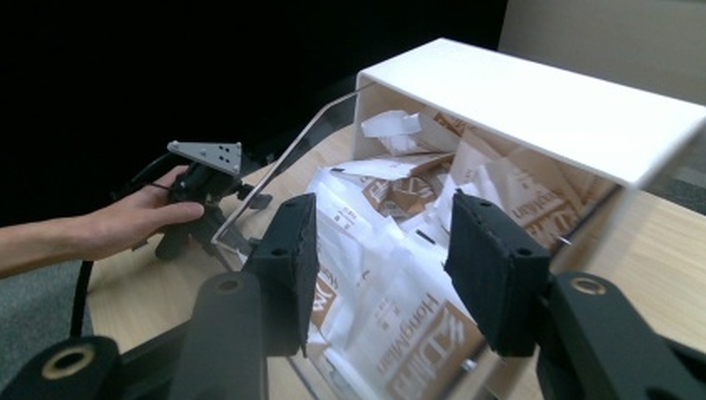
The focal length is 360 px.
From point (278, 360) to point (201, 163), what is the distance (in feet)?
0.69

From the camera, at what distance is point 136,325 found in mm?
390

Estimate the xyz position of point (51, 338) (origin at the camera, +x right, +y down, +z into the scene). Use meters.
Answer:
(-1.009, 0.464, 1.203)

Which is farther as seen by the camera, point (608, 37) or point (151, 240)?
point (608, 37)

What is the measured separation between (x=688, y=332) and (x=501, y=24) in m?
1.28

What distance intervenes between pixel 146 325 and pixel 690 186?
183.2 centimetres

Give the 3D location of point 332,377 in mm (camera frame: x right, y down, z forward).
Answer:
(-9, 75, 154)

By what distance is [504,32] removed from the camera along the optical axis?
64.40 inches

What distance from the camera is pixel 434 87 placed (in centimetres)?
17.3

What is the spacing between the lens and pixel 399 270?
148 millimetres

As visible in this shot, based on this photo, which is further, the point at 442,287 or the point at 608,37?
the point at 608,37

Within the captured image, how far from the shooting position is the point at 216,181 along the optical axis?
39.7 cm

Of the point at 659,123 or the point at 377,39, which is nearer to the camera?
the point at 659,123

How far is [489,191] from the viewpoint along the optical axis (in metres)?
0.15

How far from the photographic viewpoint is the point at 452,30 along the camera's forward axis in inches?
47.13

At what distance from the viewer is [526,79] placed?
0.554ft

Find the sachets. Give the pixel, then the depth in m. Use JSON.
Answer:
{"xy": [392, 318], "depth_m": 0.144}

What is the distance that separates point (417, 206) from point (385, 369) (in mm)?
78
